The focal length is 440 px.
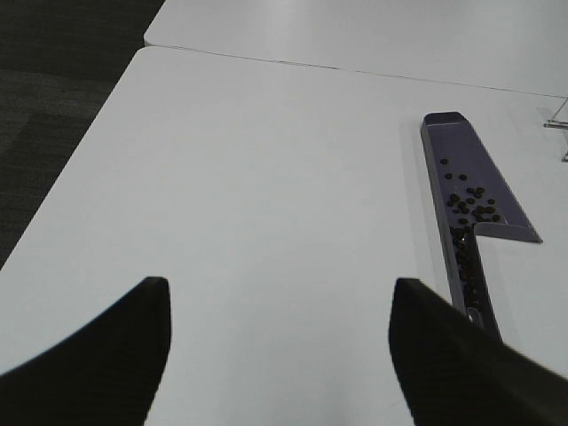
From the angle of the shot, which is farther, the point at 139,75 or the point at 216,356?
the point at 139,75

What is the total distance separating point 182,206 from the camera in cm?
46.3

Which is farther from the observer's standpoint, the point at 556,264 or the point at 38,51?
the point at 38,51

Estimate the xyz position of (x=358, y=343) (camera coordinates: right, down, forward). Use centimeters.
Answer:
(6.6, 13.0, 38.2)

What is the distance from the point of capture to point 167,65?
62.4 centimetres

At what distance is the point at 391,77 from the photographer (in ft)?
2.127

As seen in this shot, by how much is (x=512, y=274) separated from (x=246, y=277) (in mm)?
266

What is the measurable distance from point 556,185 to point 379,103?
238 millimetres

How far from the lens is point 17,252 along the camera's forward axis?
0.413 meters

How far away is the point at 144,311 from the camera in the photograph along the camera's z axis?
0.097 meters

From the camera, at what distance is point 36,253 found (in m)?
0.413

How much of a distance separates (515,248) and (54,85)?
178.0 centimetres

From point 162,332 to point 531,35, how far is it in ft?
2.806

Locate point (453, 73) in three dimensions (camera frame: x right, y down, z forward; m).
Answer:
(0.258, -0.182, 0.668)

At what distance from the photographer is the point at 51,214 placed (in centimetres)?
44.3

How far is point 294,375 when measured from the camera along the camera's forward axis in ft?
1.178

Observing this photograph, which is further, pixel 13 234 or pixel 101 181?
pixel 13 234
